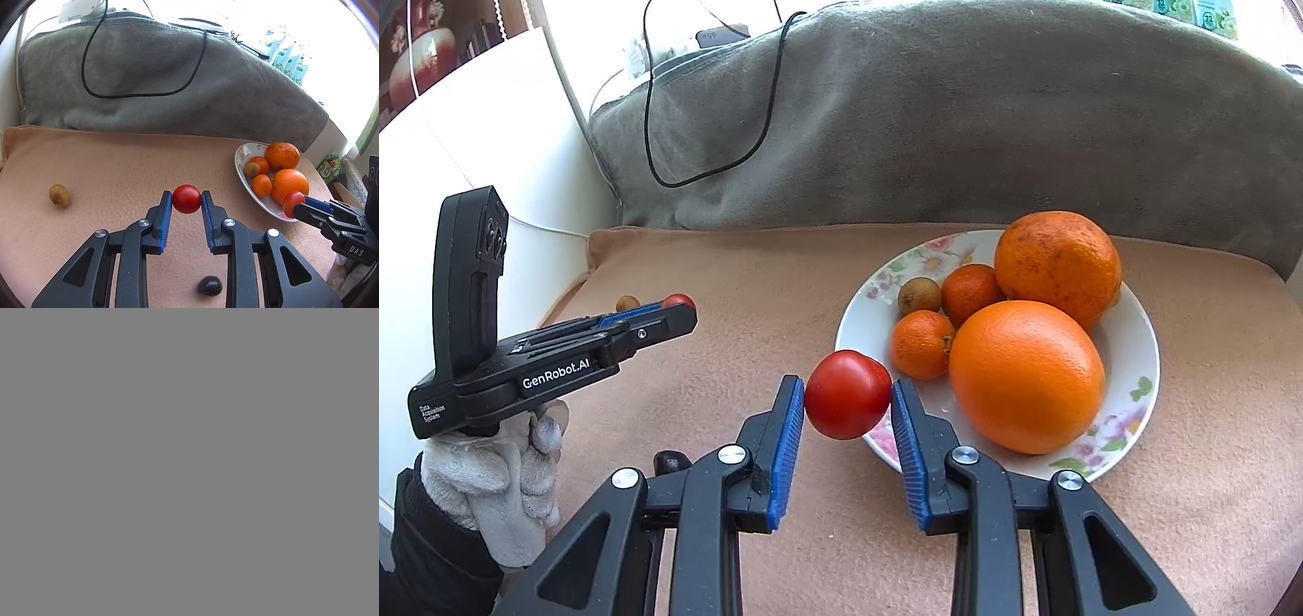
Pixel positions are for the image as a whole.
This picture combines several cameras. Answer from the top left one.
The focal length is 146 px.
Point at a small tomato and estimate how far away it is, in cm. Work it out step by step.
Pixel: (186, 199)
Edge pixels: (186, 184), (186, 214)
Size in pixels = 214 - 184 = 30 px
Real size ≈ 2.5 cm
Depth = focal length · real size / size in pixels = 146 · 2.5 / 30 = 12.2 cm
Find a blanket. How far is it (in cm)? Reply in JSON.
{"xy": [118, 166], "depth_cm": 19.0}
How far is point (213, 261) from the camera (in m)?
0.131
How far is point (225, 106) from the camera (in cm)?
22.0
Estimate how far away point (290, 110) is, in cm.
26.6
